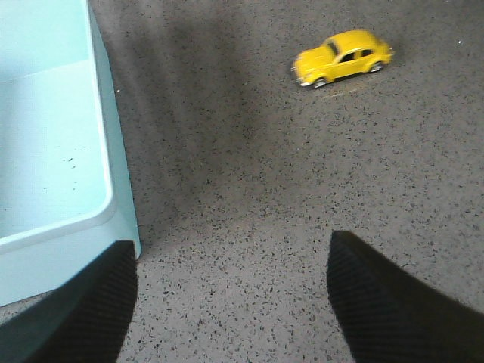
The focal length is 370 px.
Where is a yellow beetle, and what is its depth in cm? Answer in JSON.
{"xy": [352, 52], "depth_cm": 40.6}
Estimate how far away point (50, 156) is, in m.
0.397
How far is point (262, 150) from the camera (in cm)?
38.9
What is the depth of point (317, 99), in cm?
42.7
